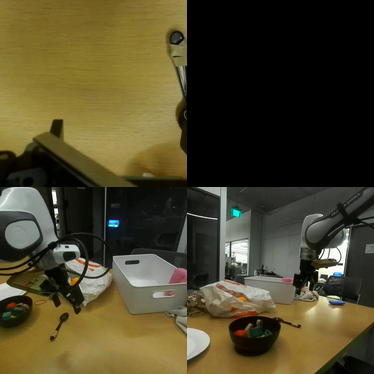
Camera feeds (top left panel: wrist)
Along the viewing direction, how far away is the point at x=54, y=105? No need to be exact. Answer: It's roughly 13 inches from the lens.
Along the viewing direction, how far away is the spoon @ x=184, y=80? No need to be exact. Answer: It's roughly 11 inches from the lens.
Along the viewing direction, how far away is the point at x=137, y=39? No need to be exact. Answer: It's roughly 11 inches from the lens.
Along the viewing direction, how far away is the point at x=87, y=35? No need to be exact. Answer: It's roughly 11 inches from the lens.
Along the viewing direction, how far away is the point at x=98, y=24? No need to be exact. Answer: It's roughly 11 inches from the lens.
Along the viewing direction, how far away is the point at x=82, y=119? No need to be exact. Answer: It's roughly 13 inches from the lens.
